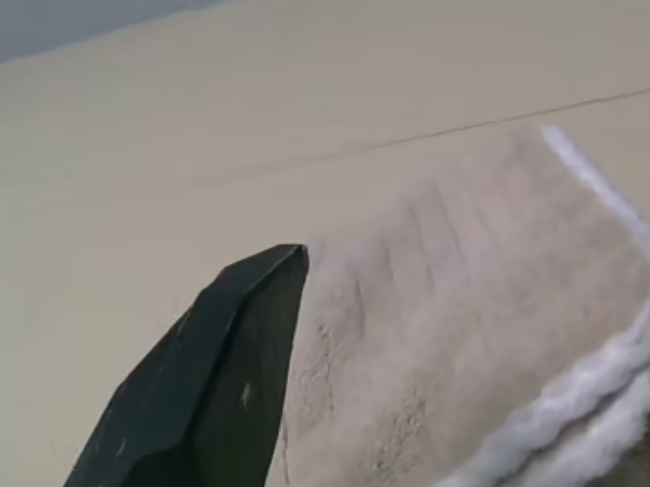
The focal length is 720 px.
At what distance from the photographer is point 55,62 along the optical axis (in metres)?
1.096

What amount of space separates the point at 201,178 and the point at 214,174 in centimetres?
1.0

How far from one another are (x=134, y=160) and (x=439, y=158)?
0.301m

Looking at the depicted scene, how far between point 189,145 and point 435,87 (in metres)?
0.225

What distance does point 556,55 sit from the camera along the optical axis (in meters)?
0.565

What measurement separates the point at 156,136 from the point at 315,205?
0.267 metres

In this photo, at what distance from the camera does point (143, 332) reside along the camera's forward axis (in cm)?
42.4

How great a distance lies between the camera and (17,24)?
133.7 centimetres

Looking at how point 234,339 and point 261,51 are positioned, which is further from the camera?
point 261,51

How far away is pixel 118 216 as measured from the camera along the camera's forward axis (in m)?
0.567

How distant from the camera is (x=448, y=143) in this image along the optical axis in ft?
1.631

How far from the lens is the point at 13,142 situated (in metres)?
0.820

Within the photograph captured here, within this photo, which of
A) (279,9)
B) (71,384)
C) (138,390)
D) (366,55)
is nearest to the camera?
(138,390)

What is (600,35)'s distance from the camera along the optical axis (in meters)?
0.573

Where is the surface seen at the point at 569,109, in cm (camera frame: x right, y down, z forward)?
(17.5, -9.6, 48.8)

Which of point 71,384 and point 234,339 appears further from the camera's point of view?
point 71,384

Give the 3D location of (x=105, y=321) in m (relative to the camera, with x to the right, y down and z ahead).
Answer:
(-0.129, 0.046, 0.446)
